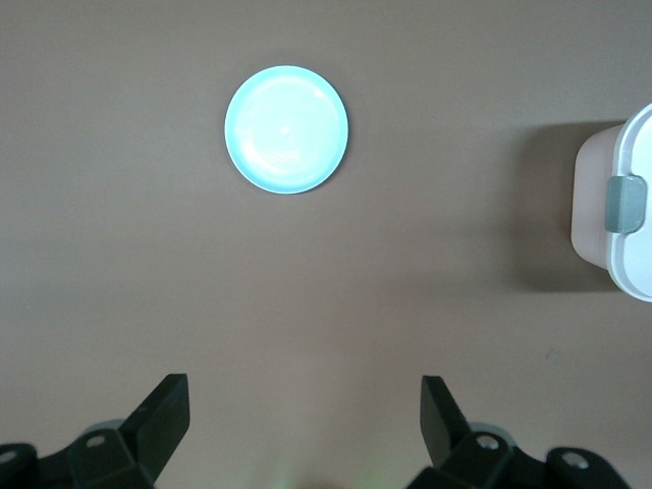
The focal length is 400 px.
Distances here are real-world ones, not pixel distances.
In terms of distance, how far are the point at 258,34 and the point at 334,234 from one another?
0.322 m

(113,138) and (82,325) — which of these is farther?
(82,325)

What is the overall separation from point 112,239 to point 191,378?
26.9 cm

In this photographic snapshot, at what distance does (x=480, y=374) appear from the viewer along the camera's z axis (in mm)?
651

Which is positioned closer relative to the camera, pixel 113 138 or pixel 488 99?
pixel 488 99

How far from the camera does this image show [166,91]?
606mm

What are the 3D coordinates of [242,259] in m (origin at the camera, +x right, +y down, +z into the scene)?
(-0.140, 0.017, 0.642)

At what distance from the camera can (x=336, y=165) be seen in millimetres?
594

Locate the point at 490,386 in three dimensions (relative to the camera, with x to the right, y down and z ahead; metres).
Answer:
(0.268, 0.229, 0.653)

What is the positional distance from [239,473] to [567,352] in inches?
23.68

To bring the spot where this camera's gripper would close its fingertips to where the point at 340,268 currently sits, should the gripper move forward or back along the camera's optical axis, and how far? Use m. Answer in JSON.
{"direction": "forward", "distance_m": 0.471}

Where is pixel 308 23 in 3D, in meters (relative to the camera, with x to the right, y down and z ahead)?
(-0.031, -0.332, 0.578)

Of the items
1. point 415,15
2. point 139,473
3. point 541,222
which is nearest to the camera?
point 139,473

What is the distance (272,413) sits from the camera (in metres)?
0.684

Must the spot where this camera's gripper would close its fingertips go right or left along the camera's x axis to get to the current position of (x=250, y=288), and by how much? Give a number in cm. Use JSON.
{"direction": "left", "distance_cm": 12.0}

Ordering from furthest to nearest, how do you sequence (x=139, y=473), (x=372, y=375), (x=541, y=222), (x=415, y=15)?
(x=372, y=375), (x=541, y=222), (x=415, y=15), (x=139, y=473)

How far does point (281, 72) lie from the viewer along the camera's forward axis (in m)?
0.578

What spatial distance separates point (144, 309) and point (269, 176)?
313mm

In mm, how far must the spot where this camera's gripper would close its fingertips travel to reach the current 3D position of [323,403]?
550

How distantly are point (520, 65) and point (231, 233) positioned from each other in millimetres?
502

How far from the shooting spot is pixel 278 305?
0.651m

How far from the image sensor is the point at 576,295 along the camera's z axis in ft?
2.035

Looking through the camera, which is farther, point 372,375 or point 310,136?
point 372,375

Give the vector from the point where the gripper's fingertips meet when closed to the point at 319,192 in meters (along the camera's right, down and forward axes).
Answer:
(-0.005, -0.151, 0.453)

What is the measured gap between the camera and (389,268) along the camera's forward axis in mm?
631

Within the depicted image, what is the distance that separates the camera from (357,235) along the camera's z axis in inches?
24.62

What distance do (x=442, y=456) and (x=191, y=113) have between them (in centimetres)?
61.3
